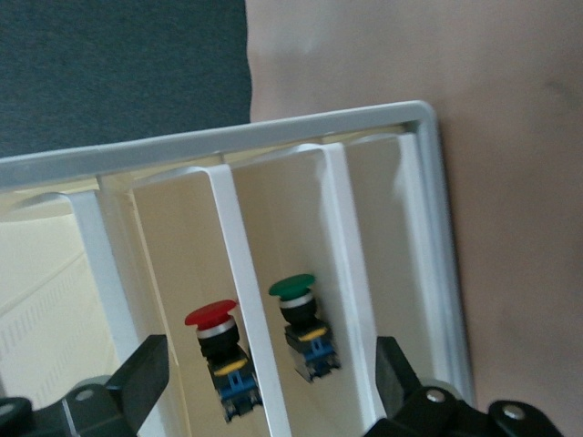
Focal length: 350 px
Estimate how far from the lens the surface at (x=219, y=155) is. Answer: Around 191 millimetres.
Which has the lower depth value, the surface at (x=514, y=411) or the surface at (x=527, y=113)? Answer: I'd say the surface at (x=514, y=411).
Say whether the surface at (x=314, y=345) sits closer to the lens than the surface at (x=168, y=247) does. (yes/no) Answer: Yes.
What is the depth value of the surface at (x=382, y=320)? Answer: 259 millimetres from the camera.
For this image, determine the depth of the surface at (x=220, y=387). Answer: Around 247 millimetres.
